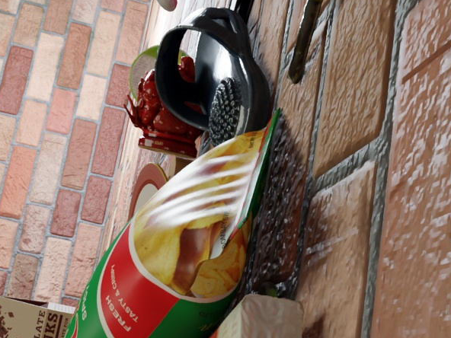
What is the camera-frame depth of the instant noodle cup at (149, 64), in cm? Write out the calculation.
Edge pixels: (131, 95), (182, 50)
Real size across the line of sight ≈ 10.1 cm
Size in pixels = sqrt((182 - 131)^2 + (95 - 50)^2) = 68 px
Focal length ≈ 700 px
Depth = focal length * real size / size in pixels = 700 * 10.1 / 68 = 104.0 cm
